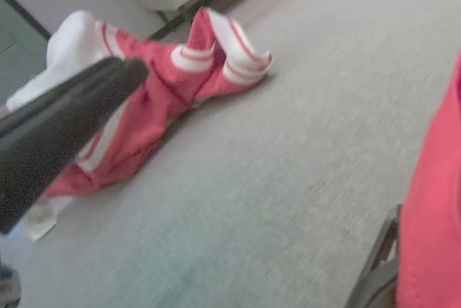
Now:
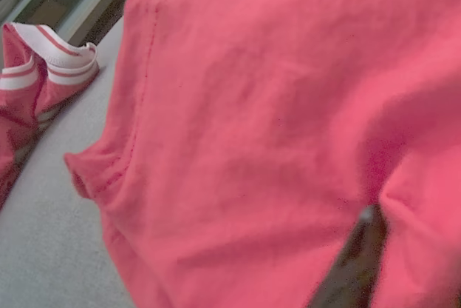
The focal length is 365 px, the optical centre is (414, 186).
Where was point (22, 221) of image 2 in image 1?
[163, 205]
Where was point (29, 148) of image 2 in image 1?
[175, 121]
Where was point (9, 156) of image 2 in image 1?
[159, 127]
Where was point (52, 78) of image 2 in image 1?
[226, 72]
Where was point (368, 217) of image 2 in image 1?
out of view
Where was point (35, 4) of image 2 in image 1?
out of view
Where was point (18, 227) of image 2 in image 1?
[158, 209]
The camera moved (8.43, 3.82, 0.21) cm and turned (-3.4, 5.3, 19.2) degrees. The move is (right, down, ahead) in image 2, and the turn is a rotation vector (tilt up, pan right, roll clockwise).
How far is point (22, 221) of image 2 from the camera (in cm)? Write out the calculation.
Same point in image 1: (163, 205)
Lens distortion: too large to triangulate
Estimated depth ≈ 25.1 cm
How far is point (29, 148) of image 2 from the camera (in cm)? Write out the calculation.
Same point in image 1: (175, 121)
Lens distortion: too large to triangulate
Estimated depth ≈ 32.1 cm
